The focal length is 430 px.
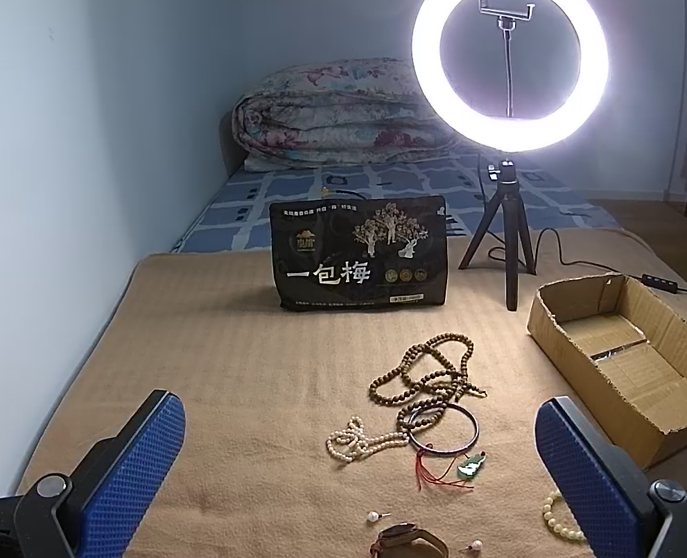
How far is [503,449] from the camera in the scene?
1.212 ft

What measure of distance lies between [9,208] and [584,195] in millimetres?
2260

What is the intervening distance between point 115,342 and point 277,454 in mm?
317

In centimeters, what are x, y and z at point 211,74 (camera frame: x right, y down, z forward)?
(-39.4, -60.4, 112.3)

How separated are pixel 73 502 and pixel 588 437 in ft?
0.36

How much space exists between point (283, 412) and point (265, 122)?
1020 mm

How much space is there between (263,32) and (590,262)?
149.5 cm

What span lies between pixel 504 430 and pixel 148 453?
383 mm

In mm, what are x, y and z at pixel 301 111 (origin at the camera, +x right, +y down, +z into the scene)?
(-130, -509, 1226)

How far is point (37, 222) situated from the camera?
17.14 inches

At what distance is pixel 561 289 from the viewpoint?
50.3cm

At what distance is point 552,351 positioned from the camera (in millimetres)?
453

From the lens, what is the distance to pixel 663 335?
0.44 metres

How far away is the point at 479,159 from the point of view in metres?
1.36

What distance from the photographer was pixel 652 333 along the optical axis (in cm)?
45.8

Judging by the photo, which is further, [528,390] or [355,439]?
[528,390]

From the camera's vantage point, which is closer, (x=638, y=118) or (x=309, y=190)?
(x=309, y=190)

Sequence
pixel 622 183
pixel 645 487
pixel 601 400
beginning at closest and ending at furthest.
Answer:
pixel 645 487
pixel 601 400
pixel 622 183

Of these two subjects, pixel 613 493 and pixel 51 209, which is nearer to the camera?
pixel 613 493

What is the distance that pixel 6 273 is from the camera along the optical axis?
375 mm

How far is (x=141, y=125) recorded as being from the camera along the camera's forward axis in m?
0.72

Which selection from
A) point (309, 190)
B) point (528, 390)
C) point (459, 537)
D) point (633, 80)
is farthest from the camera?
point (633, 80)

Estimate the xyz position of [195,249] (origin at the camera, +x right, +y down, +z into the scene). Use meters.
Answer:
(-0.304, -0.060, 0.843)
